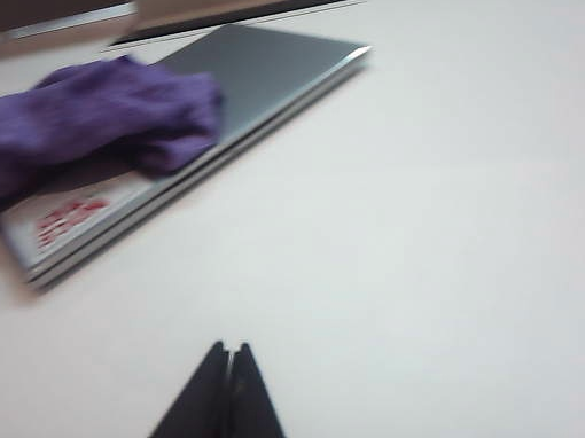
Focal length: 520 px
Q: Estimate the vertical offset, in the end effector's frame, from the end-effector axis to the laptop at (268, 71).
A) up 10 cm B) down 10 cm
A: B) down 10 cm
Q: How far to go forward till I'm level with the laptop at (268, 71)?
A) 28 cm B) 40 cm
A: B) 40 cm
